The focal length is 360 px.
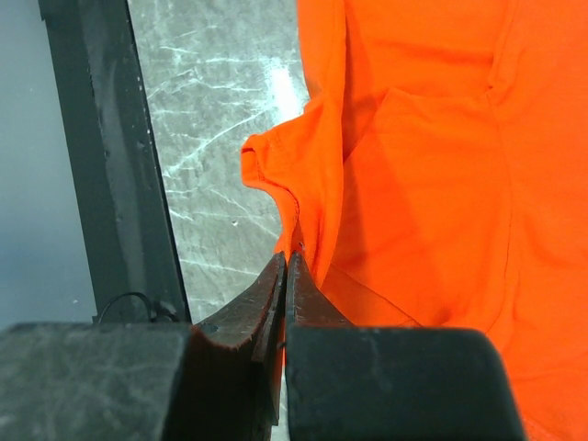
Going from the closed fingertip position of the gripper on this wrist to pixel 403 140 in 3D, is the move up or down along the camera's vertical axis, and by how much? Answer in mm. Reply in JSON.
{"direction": "up", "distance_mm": 83}

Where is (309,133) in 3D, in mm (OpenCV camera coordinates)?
(5, -56, 240)

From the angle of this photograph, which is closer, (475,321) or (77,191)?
(475,321)

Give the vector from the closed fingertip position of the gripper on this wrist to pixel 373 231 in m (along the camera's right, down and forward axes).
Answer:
(0.065, -0.008, 0.151)

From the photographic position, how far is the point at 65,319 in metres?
0.42

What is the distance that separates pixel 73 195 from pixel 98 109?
0.342 feet

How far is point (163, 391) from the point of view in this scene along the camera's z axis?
0.03 metres

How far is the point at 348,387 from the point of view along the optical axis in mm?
30

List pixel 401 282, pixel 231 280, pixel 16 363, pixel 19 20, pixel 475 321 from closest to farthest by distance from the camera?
pixel 16 363
pixel 475 321
pixel 401 282
pixel 231 280
pixel 19 20

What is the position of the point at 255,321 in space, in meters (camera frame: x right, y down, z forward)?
(-0.010, 0.023, 0.081)

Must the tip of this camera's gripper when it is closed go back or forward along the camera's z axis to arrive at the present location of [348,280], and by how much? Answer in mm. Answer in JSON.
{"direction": "forward", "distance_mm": 158}

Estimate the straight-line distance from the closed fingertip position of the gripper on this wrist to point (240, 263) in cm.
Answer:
20.8

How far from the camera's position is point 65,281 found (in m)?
0.42

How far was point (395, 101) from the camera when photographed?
30.0cm

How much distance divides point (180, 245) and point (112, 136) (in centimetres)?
15.5

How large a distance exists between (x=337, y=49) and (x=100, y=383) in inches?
11.76

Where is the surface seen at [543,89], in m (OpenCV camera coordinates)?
(0.178, -0.095, 0.262)

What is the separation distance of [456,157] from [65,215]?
0.43 m

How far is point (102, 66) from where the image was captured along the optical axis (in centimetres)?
41.8

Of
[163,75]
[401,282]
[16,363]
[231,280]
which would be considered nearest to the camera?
[16,363]

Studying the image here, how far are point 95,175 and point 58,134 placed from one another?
8.2 cm

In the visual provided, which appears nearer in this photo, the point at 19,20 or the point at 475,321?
the point at 475,321

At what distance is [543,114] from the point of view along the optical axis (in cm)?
26.2

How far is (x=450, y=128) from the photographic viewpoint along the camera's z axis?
11.26 inches

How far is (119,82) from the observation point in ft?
1.34

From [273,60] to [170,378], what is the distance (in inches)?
14.11

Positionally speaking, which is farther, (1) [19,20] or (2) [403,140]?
(1) [19,20]
